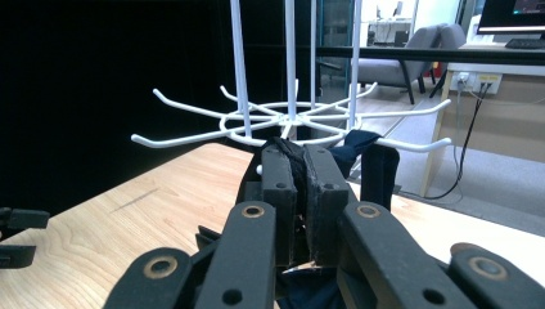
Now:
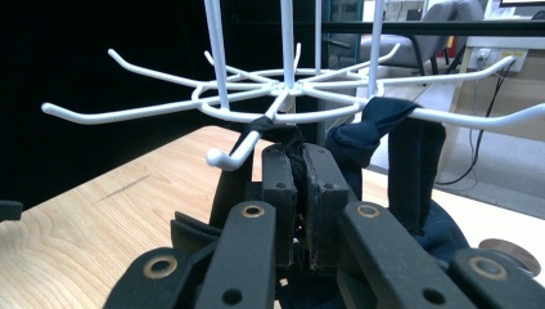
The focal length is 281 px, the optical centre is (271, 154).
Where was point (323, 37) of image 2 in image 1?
[316, 62]
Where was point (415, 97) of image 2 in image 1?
[404, 115]
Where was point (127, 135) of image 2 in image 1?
[128, 151]
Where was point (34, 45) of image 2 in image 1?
[44, 66]
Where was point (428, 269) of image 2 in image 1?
on the gripper
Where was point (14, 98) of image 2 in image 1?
[23, 115]
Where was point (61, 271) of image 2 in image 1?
[84, 273]
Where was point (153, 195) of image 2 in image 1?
[163, 206]
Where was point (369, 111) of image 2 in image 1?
[349, 138]
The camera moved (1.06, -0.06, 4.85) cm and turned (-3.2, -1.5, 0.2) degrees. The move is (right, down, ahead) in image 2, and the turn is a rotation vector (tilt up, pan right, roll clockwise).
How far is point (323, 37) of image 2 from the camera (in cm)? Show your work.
Same point in image 1: (316, 62)
Lens distortion: small
Without the rotation = (316, 62) rotated by (3.2, 1.5, -0.2) degrees = (324, 44)
Shift in y = 44 - 37 = 7 px, too small to triangulate
Depth ≈ 129.6 cm
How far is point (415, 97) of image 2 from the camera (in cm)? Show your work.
Same point in image 1: (404, 115)
Lens distortion: small
Without the rotation = (404, 115) rotated by (3.2, 1.5, -0.2) degrees = (414, 98)
Shift in x = 414 - 415 = -1 px, too small to triangulate
Depth ≈ 250.1 cm
